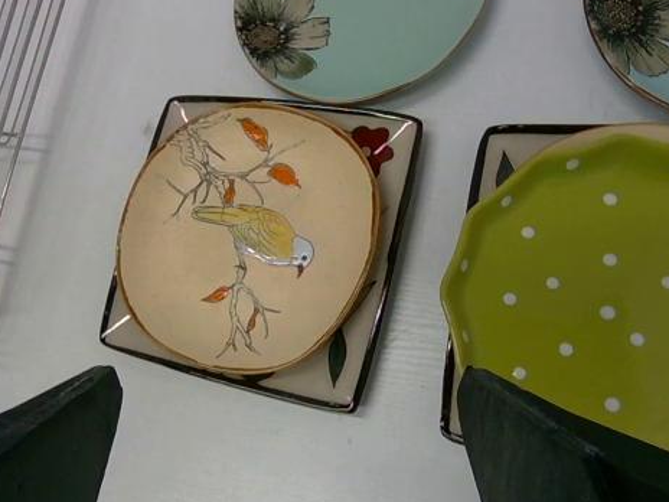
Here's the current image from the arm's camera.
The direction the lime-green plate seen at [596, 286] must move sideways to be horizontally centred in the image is left.
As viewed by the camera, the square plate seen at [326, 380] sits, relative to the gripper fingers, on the right.
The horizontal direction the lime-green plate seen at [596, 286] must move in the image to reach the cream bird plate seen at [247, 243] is left.
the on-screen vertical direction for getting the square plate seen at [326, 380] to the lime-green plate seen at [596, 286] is up
